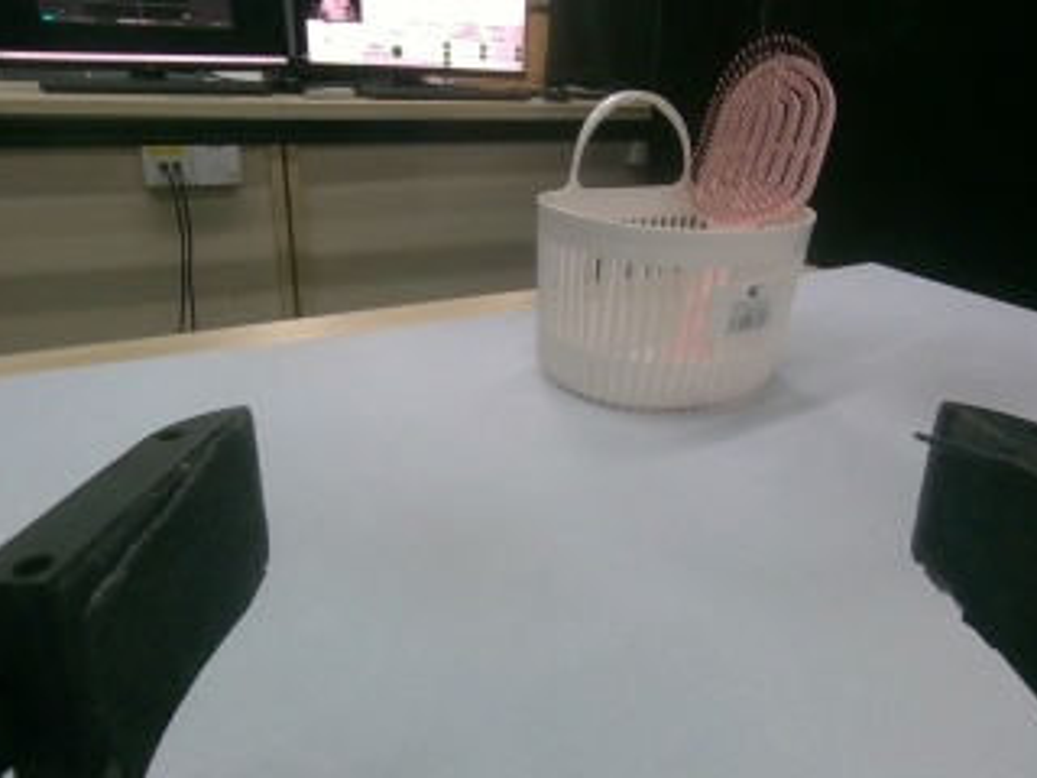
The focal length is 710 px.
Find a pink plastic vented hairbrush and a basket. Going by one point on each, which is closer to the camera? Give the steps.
Pink plastic vented hairbrush: pixel (769, 121), depth: about 39.6 cm
Basket: pixel (662, 286), depth: about 34.4 cm
Compare the depths: 34.4 < 39.6
Closer: basket
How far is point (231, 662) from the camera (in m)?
0.213
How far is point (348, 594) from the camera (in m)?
0.243
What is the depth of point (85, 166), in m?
1.223
